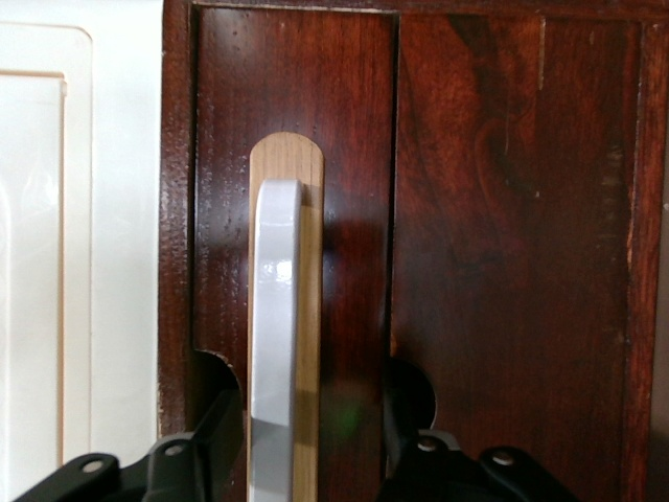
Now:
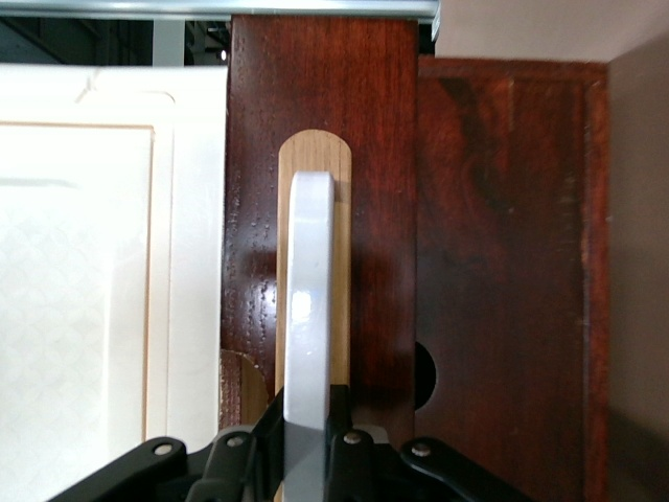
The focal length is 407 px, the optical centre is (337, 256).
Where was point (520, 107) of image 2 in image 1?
[553, 56]
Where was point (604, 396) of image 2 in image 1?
[646, 431]
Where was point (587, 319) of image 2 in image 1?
[629, 335]
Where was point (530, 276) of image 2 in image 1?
[559, 280]
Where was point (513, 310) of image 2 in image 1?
[536, 322]
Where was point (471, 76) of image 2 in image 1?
[491, 14]
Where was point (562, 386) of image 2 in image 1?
[594, 418]
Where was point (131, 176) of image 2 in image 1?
[35, 141]
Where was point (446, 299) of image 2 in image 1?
[451, 308]
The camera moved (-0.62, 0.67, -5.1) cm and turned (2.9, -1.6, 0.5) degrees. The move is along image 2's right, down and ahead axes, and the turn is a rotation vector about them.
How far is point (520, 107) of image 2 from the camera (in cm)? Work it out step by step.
In image 1: (553, 56)
Lens distortion: small
Without the rotation = (553, 56) rotated by (-2.9, 1.6, -0.5) degrees = (561, 76)
Shift in x = 561 - 520 = 41 px
Pixels from centre = 561 - 337 = 224 px
Depth = (focal length × move right - pixels from centre × move ahead) / shift = (407 × (-0.62) - 224 × (-5.1)) / 41 = (-252.34 - (-1142.4)) / 41 = 890.06 / 41 = 21.7 cm
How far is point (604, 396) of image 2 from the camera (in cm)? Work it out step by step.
In image 1: (646, 431)
Lens distortion: small
Without the rotation = (646, 431) rotated by (-2.9, 1.6, -0.5) degrees = (674, 457)
Shift in x = 674 - 604 = 70 px
Pixels from centre = 674 - 337 = 337 px
Depth = (focal length × move right - pixels from centre × move ahead) / shift = (407 × (-0.62) - 337 × (-5.1)) / 70 = (-252.34 - (-1718.7)) / 70 = 1466.36 / 70 = 20.9 cm
